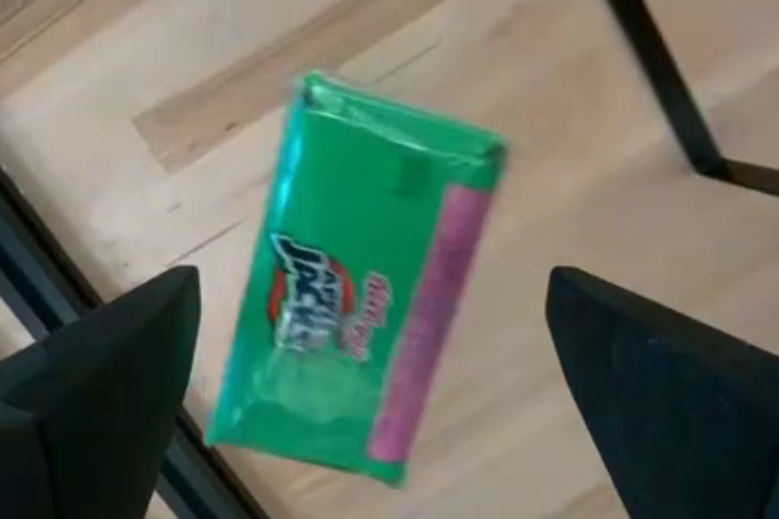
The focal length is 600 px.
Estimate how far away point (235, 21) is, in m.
0.215
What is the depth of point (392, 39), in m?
0.218
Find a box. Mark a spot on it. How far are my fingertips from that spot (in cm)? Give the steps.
Where the fingertips would meet: at (382, 296), depth ≈ 11.0 cm
Box: at (357, 290), depth ≈ 10.2 cm
Ahead = object depth - fingertip depth = 10.2 - 11.0 = -0.8 cm
Right of the fingertips ≈ -0.5 cm
Down from the fingertips ≈ -0.2 cm
Distance = √(ahead² + right² + down²) = √((-0.8)² + (-0.5)² + (-0.2)²) = 1.0 cm
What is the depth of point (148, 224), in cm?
22.9
